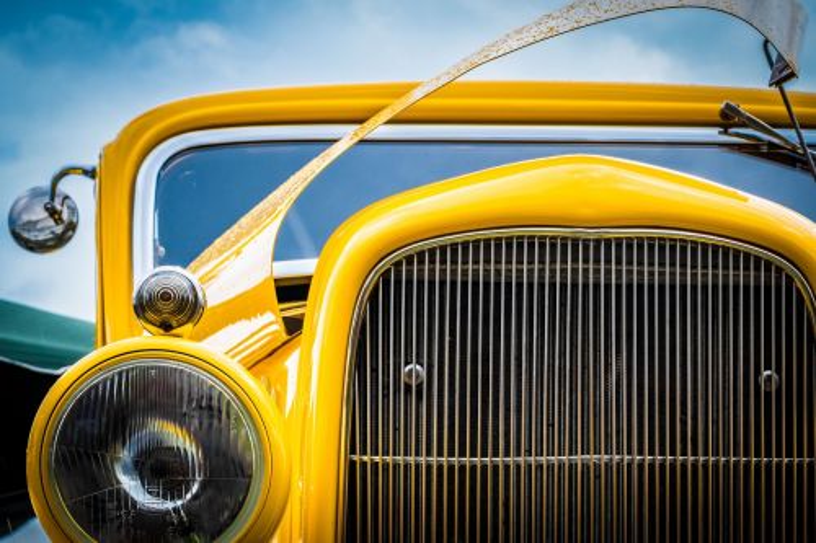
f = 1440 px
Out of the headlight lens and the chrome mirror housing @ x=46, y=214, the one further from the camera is the chrome mirror housing.
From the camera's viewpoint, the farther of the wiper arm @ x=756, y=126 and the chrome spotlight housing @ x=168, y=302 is the wiper arm.
